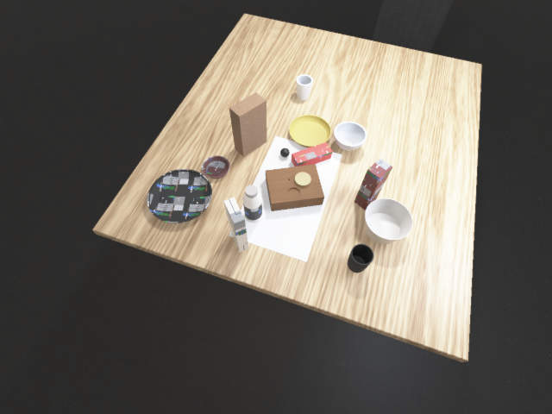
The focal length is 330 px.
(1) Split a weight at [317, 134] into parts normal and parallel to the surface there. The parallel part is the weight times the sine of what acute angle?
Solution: About 0 deg.
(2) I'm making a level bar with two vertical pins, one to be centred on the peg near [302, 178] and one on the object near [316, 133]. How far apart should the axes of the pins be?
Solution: About 21 centimetres.
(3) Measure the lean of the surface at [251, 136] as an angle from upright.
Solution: About 0 deg.
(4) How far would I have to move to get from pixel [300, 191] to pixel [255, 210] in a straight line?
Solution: About 14 centimetres.
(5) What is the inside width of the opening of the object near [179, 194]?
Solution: About 17 centimetres.
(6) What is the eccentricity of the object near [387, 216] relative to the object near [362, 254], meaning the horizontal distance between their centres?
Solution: About 13 centimetres.
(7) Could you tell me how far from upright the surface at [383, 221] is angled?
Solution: About 90 deg.
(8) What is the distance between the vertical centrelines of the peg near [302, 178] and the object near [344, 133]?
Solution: About 22 centimetres.
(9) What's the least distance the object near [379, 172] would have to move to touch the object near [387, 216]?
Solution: About 1 centimetre.
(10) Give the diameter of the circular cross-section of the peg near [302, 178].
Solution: About 4 centimetres.
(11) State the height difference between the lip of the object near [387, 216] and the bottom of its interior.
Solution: About 5 centimetres.
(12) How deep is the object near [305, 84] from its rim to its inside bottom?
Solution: About 6 centimetres.
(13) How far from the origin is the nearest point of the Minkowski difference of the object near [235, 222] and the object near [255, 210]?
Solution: About 3 centimetres.
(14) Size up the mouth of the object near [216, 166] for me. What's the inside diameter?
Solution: About 7 centimetres.
